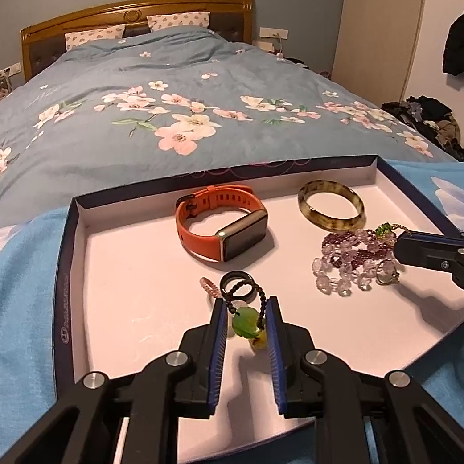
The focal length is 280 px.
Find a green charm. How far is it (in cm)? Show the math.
Position in the image: (245, 321)
Edge pixels: (246, 306), (246, 338)
Size in the image = 338 − 306 = 32 px
Physical size ≈ 1.5 cm
Distance = focal length × physical size ÷ size in the image = 280 × 1.5 ÷ 32 = 13.1 cm
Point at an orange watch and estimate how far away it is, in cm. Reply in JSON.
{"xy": [235, 239], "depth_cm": 17.8}
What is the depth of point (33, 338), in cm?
12.6
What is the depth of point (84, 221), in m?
0.192
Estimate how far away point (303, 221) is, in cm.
22.3
